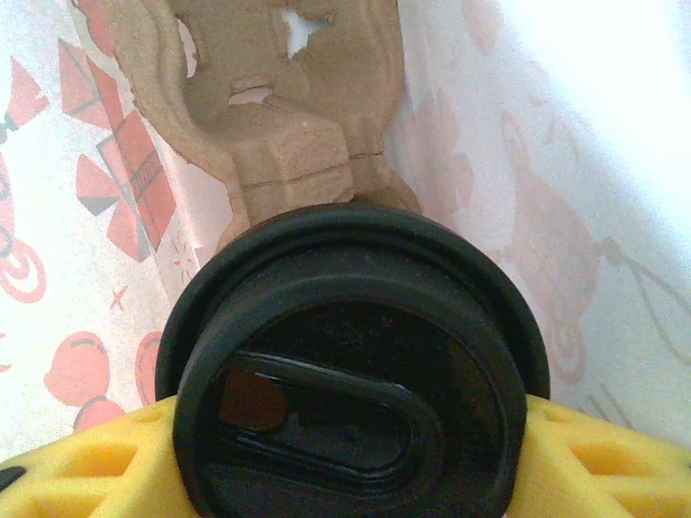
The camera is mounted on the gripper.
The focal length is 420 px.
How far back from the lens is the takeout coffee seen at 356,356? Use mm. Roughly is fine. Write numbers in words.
Seventy-eight millimetres
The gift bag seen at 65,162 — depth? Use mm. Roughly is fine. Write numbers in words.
One hundred thirty-five millimetres
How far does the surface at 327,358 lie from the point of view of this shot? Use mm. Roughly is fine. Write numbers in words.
Seventy-eight millimetres
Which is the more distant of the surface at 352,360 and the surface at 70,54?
The surface at 70,54
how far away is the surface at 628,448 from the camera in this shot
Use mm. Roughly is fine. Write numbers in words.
Seventy millimetres
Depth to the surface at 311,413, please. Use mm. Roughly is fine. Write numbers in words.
Eighty-one millimetres
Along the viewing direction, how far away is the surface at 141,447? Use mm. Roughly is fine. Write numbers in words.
Seventy millimetres
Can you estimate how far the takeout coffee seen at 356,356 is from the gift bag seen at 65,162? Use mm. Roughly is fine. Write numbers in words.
One hundred nineteen millimetres
